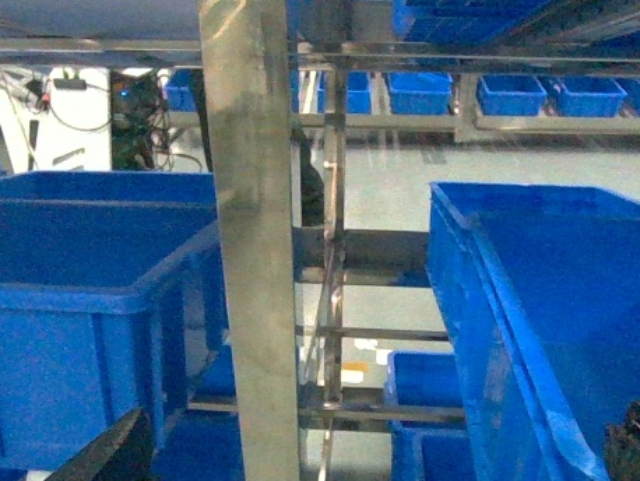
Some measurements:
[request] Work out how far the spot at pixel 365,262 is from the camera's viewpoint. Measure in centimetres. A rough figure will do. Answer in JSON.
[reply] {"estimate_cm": 114}
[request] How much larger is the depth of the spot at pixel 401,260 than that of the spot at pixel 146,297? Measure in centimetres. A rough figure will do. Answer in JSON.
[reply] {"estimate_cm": 70}
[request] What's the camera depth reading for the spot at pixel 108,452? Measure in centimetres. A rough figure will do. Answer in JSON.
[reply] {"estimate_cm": 8}
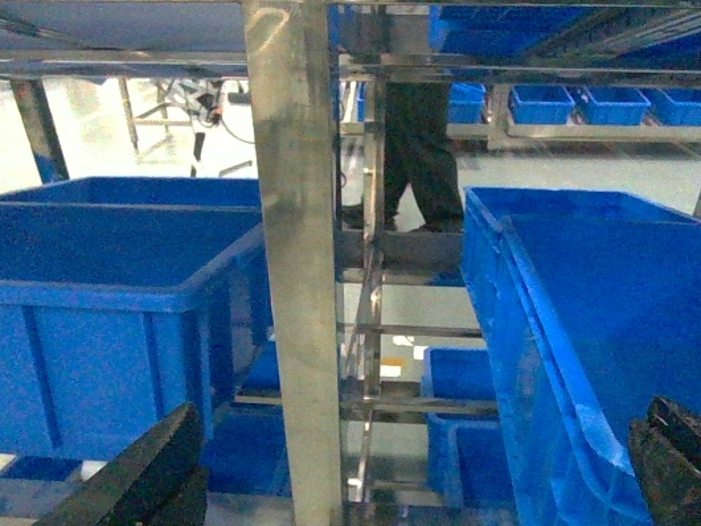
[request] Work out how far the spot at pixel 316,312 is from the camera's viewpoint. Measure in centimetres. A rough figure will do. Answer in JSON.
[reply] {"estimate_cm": 31}
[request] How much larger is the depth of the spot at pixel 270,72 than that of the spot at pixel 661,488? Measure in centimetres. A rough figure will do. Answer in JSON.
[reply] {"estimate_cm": 16}
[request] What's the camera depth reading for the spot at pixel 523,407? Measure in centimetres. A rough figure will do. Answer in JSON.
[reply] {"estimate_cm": 42}
